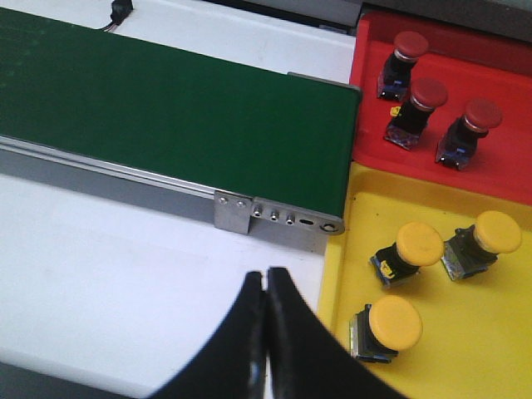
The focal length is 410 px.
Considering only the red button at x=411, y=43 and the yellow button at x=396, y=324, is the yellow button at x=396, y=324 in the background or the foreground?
the foreground
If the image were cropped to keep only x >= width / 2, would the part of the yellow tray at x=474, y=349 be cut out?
no
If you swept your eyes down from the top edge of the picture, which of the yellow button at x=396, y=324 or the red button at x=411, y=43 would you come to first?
the red button
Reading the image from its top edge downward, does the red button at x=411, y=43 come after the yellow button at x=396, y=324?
no
